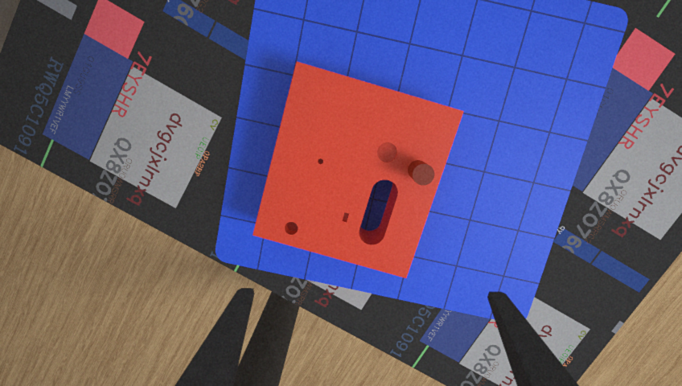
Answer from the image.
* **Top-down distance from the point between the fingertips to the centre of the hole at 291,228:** 77 millimeters
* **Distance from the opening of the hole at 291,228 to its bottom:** 13 millimeters
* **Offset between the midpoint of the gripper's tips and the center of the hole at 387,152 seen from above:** 41 millimeters
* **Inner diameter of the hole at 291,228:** 13 millimeters
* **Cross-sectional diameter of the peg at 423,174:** 19 millimeters
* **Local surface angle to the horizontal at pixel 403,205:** 0 deg
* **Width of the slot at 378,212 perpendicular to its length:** 25 millimeters
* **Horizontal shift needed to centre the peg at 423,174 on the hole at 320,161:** 91 millimeters
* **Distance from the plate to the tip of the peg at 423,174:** 29 millimeters
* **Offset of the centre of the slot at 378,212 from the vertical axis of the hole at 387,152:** 58 millimeters
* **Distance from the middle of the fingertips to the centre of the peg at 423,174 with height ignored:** 57 millimeters
